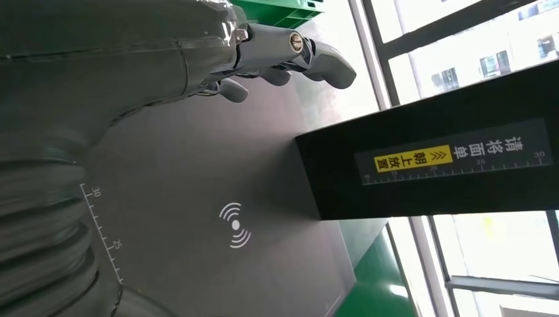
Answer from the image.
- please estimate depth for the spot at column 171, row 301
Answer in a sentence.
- It's about 0.22 m away.
